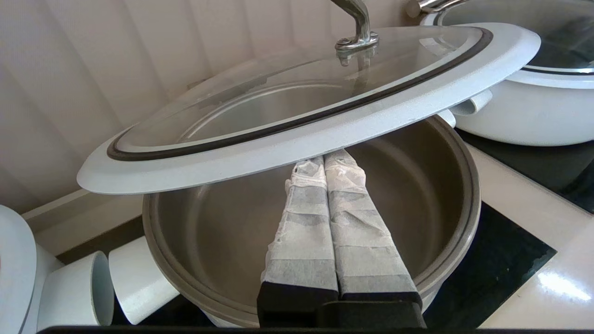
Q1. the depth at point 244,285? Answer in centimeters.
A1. Close to 31.7 cm.

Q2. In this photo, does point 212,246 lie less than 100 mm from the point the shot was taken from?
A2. No

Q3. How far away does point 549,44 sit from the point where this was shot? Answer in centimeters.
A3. The camera is 51.1 cm from point 549,44.

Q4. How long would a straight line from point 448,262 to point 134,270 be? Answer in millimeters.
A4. Roughly 249 mm.

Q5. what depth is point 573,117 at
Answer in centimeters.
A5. It's 38.8 cm away.

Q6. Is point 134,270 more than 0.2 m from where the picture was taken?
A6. Yes

